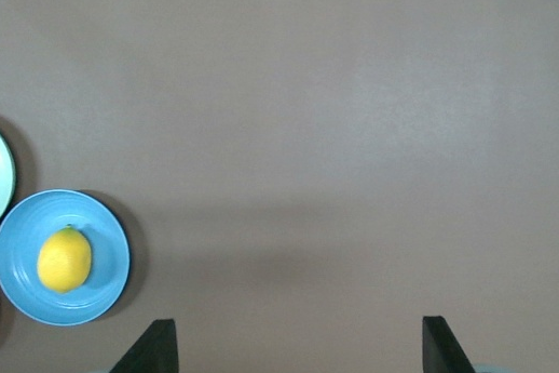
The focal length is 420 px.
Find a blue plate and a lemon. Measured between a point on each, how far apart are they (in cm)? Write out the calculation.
Blue plate: pixel (49, 211), depth ≈ 61.3 cm
Lemon: pixel (63, 266), depth ≈ 56.1 cm
Gap in the image plane ≈ 8.8 cm
Depth gap = 61.3 − 56.1 = 5.2 cm
Distance = √(gap in the image plane² + depth gap²) = √(8.8² + 5.2²) = 10.2 cm
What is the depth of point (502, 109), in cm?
58.7
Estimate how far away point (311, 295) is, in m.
0.61
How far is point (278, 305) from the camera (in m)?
0.61
